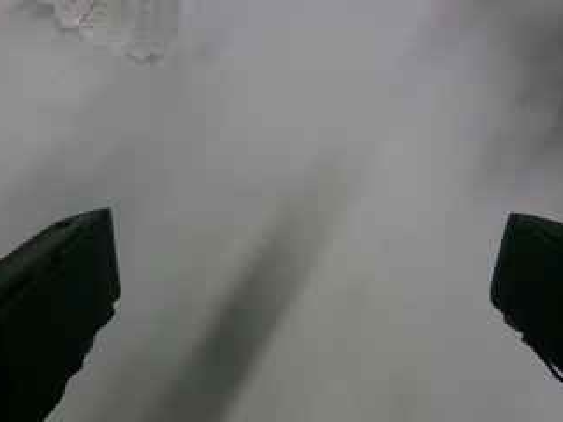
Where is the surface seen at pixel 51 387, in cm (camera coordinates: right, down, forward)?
(-4.0, 3.1, 6.5)

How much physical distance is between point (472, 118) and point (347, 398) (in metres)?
0.157

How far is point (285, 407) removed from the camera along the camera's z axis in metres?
0.162

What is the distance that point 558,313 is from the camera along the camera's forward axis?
0.239 feet

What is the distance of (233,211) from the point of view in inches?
6.80

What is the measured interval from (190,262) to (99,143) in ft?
0.219

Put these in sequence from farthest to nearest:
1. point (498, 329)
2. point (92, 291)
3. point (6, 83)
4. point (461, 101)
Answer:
point (461, 101) → point (498, 329) → point (6, 83) → point (92, 291)

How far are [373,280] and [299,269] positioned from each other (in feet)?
0.118

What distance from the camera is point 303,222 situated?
179mm

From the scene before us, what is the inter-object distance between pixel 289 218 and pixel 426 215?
0.070 m

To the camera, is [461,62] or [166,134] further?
[461,62]

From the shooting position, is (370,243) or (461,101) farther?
(461,101)

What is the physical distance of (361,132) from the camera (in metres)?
0.194

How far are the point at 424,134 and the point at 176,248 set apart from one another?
0.137 meters

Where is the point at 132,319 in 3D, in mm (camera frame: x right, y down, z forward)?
(-62, 45, 156)

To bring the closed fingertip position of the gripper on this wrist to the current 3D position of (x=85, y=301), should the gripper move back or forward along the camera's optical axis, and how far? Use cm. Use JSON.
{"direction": "back", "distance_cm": 4.1}

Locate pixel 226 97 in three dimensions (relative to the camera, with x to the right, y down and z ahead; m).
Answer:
(-0.027, -0.054, 0.182)

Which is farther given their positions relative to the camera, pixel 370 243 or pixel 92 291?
pixel 370 243

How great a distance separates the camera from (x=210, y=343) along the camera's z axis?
0.526 ft

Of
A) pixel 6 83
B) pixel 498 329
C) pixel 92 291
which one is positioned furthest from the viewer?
pixel 498 329

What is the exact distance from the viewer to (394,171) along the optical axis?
193 millimetres

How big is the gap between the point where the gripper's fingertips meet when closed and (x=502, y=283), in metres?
0.052

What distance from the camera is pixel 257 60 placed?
0.189 meters

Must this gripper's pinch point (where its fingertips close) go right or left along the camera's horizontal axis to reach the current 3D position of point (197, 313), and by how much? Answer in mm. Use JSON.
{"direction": "left", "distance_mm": 42}

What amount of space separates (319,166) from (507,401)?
0.143 metres

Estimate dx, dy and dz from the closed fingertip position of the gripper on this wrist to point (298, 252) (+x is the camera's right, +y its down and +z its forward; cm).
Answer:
(0.2, 1.1, 6.2)

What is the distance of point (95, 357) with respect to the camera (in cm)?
15.0
